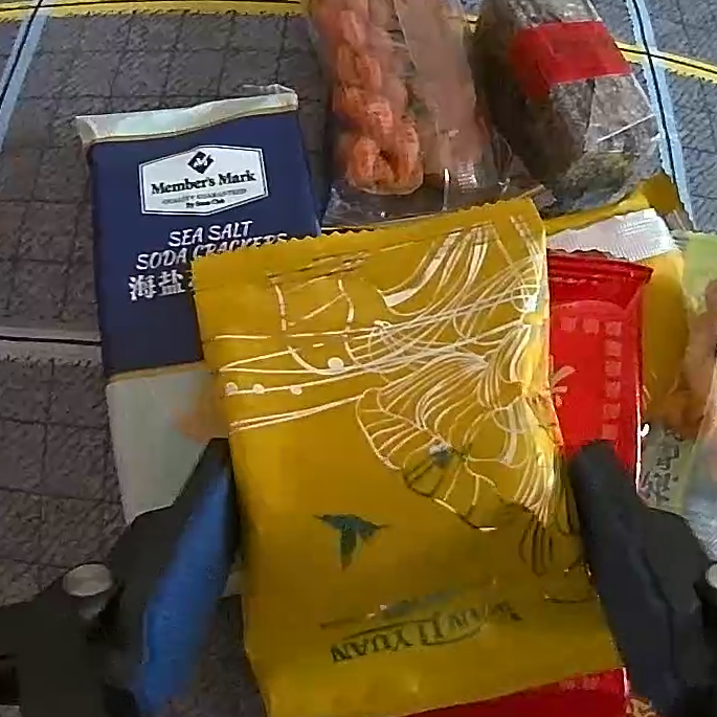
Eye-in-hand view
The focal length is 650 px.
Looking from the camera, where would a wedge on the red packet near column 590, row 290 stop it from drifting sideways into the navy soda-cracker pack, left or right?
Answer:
left
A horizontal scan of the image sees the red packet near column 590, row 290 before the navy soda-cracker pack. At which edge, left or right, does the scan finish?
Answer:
left
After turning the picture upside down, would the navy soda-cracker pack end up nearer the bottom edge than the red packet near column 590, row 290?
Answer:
yes
